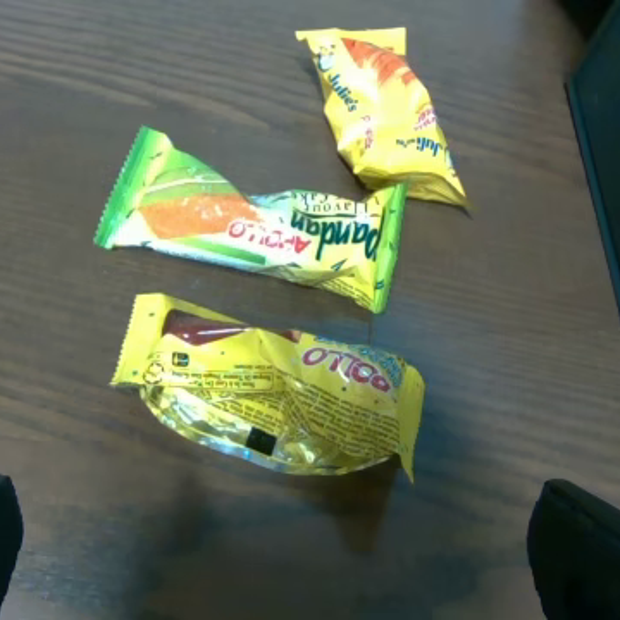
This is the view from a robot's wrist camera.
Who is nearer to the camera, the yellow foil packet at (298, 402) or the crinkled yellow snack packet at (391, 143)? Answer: I'd say the yellow foil packet.
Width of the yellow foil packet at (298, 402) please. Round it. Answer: Just about 5 cm.
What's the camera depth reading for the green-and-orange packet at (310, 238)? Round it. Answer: Approximately 22 cm.
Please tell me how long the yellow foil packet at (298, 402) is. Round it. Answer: It comes to about 10 cm.
